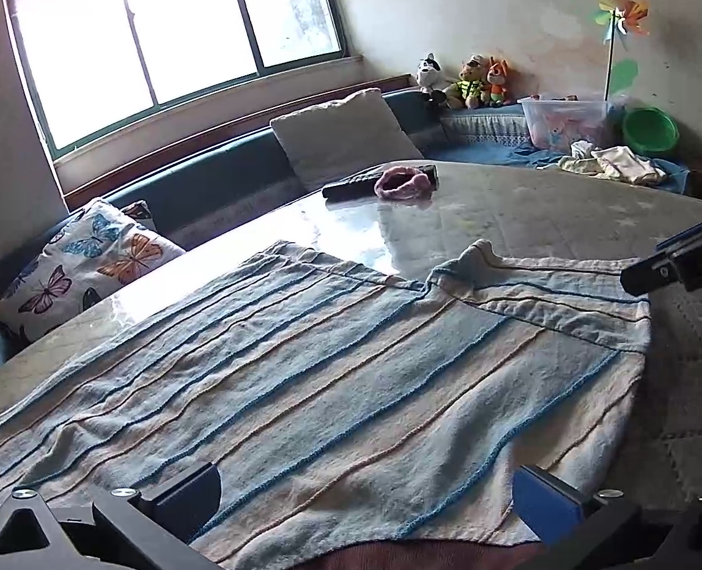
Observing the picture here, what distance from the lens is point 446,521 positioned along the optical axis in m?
0.15

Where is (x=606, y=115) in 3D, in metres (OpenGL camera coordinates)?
(0.973, 0.701, -1.494)

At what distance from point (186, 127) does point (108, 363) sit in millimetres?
2342

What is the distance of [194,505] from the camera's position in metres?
0.11

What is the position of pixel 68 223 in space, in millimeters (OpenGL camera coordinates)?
(-1064, 272, -1479)

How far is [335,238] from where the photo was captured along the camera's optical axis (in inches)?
19.09

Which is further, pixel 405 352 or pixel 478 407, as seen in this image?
pixel 405 352

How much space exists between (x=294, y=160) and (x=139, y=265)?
0.85m

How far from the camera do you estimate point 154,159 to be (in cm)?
206.1

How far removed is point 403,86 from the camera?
8.595 ft

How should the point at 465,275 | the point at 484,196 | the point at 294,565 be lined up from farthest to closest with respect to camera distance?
the point at 484,196
the point at 465,275
the point at 294,565

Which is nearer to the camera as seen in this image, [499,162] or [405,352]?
[405,352]

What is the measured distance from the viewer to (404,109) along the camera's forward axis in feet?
7.26

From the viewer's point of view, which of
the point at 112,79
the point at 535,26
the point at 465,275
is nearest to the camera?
the point at 465,275

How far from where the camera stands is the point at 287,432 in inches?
8.92

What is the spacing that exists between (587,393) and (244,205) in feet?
6.07

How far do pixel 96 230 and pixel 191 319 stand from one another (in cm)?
132.3

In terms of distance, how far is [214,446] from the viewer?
234mm

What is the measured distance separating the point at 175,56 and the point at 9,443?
2.68 m

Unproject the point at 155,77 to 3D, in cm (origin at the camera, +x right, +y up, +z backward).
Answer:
(-114.6, 126.6, -232.3)

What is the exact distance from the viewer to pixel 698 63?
120.7 centimetres

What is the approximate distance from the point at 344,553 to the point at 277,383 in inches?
5.00

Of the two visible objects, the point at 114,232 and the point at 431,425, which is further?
the point at 114,232
